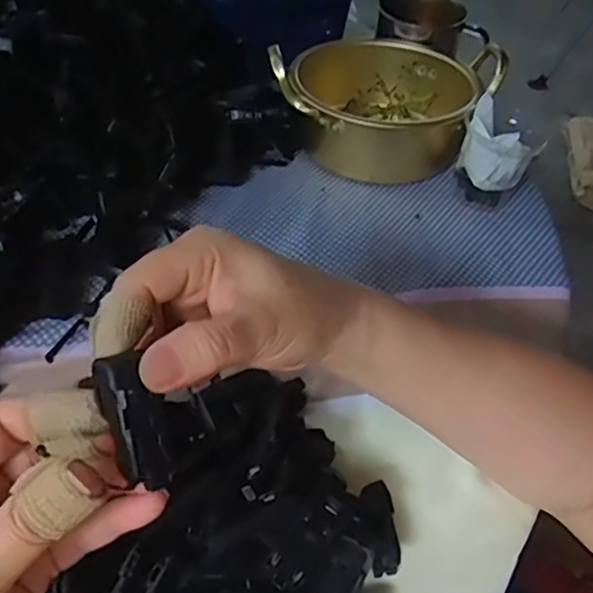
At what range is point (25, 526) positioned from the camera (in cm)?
19.9

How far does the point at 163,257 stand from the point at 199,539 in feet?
0.43

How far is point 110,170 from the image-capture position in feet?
1.63

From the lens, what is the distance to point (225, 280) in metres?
0.25

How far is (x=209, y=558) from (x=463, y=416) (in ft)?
0.49

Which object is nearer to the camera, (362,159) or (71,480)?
(71,480)

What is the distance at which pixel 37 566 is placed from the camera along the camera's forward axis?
0.771 ft

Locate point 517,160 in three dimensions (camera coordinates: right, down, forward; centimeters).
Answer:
(18.1, -11.1, 51.9)

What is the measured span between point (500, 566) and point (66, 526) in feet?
0.82

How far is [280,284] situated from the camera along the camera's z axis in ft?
0.84

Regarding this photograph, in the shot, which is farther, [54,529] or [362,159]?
[362,159]

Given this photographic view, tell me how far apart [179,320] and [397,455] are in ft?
0.59

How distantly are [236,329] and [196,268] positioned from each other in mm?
34

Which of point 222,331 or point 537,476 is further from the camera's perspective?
point 537,476

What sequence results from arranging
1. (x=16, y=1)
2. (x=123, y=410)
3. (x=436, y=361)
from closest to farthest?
1. (x=123, y=410)
2. (x=436, y=361)
3. (x=16, y=1)

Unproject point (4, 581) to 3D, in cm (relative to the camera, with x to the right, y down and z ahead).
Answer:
(-9.0, 8.8, 19.7)

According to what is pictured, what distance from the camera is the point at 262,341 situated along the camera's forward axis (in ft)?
0.80

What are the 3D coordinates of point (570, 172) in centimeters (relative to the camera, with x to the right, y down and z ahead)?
(90.6, -40.8, 209.6)

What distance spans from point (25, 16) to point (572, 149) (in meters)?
1.99

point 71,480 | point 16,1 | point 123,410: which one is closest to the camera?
point 71,480

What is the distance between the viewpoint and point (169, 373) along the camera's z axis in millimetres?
222

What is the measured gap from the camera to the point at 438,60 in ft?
2.08

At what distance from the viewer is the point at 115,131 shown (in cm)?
49.8
